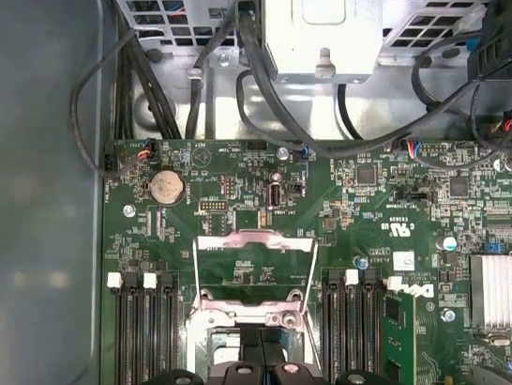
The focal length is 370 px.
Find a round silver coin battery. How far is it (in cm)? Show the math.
Pixel: (166, 188)
Edges: (154, 173), (180, 199)
Apparent span = sqrt((180 - 154)^2 + (199 - 173)^2) = 37 px
Real span ≈ 2.2 cm
Distance = focal length * real span / apparent span = 370 * 2.2 / 37 = 22.0 cm
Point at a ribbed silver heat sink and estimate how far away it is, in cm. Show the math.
Pixel: (504, 291)
Edges: (504, 254), (506, 327)
Apparent span = sqrt((506 - 504)^2 + (327 - 254)^2) = 73 px
Real span ≈ 4.3 cm
Distance = focal length * real span / apparent span = 370 * 4.3 / 73 = 21.8 cm
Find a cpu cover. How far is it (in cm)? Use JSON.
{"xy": [254, 237], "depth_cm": 22.5}
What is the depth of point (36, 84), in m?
0.16
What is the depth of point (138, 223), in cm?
22.9
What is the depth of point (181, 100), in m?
0.25
